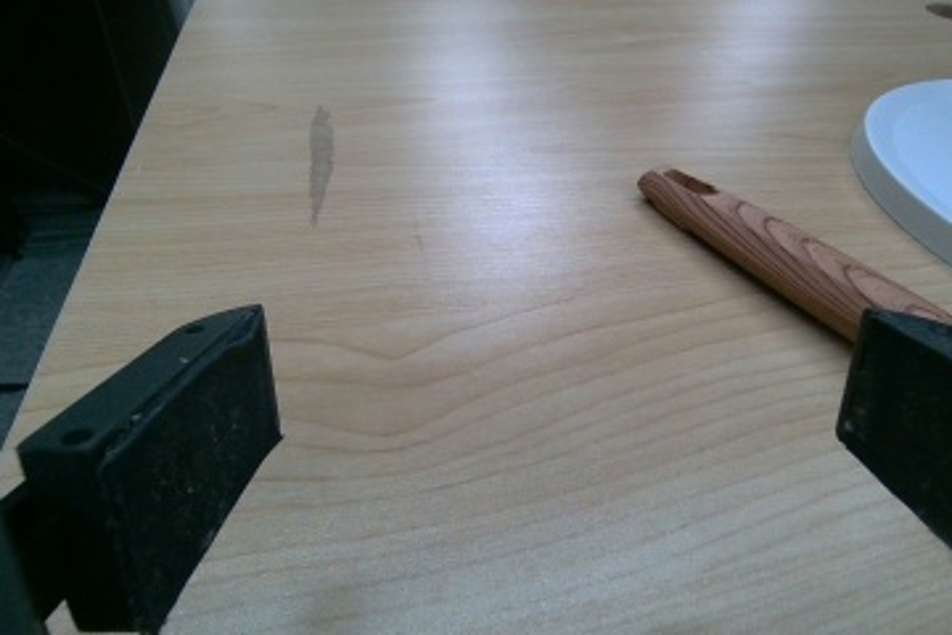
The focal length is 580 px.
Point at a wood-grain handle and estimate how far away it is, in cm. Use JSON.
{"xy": [807, 271], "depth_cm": 17.4}
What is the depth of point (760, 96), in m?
0.30
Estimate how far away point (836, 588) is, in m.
0.12
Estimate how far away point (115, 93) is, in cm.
104.4
